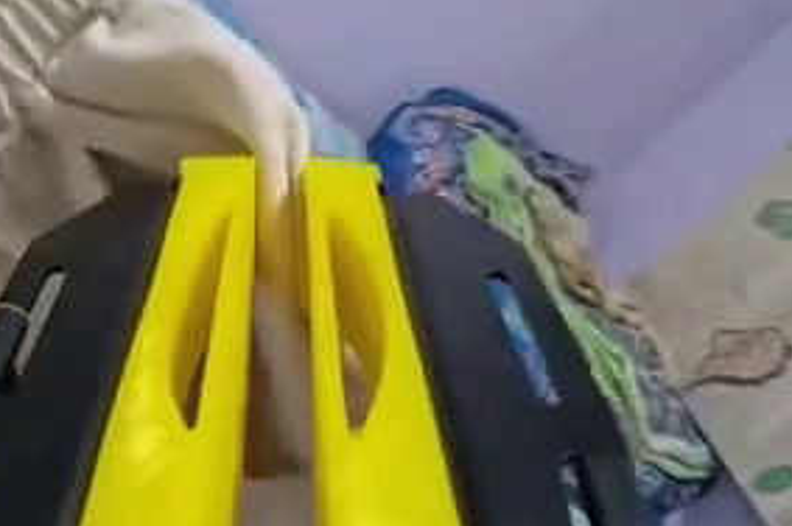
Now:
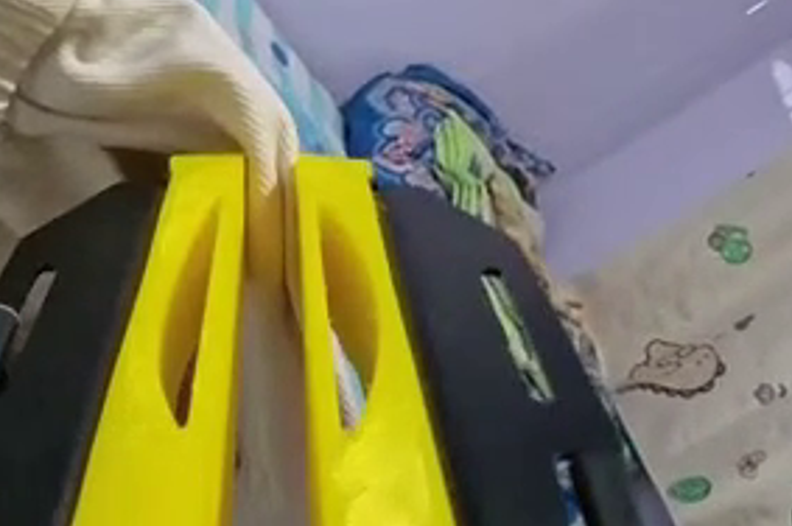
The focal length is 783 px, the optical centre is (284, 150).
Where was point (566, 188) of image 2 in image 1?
[609, 190]
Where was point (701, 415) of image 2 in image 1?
[775, 401]
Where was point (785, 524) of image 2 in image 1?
out of view
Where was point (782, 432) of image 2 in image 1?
out of view
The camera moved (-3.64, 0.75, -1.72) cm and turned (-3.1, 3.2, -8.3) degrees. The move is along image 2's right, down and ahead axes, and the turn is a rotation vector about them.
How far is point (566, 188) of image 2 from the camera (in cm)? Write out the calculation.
Match in image 1: (609, 190)
Lens distortion: too large to triangulate
Estimated depth ≈ 211.4 cm
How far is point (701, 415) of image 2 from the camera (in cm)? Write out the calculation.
Match in image 1: (775, 401)
Lens distortion: too large to triangulate
Estimated depth ≈ 137.4 cm
